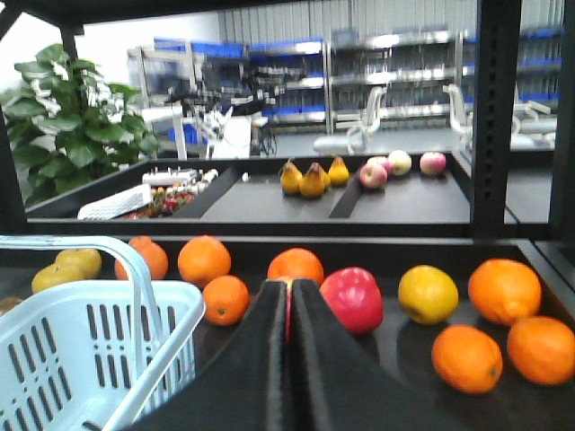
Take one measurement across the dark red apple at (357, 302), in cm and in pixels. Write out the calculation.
Actual span ≈ 8.9 cm
Opposite edges: (339, 270), (372, 329)
Span in pixels = sqrt((372 - 339)^2 + (329 - 270)^2) = 68 px
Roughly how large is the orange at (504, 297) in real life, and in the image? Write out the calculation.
Actual span ≈ 9.1 cm
Opposite edges: (504, 259), (504, 324)
Span in pixels = 324 - 259 = 65 px
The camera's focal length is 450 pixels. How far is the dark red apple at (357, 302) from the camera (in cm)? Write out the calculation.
Depth = focal length * actual span / span in pixels = 450 * 8.9 / 68 = 58.9 cm
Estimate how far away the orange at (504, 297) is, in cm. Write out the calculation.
Depth = focal length * actual span / span in pixels = 450 * 9.1 / 65 = 63.0 cm
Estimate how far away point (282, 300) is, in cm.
10.3
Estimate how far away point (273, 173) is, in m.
1.605
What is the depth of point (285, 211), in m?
1.203
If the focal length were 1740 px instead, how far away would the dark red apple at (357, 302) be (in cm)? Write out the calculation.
Depth = focal length * actual span / span in pixels = 1740 * 8.9 / 68 = 227.7 cm
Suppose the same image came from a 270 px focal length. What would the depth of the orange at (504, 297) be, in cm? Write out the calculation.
Depth = focal length * actual span / span in pixels = 270 * 9.1 / 65 = 37.8 cm
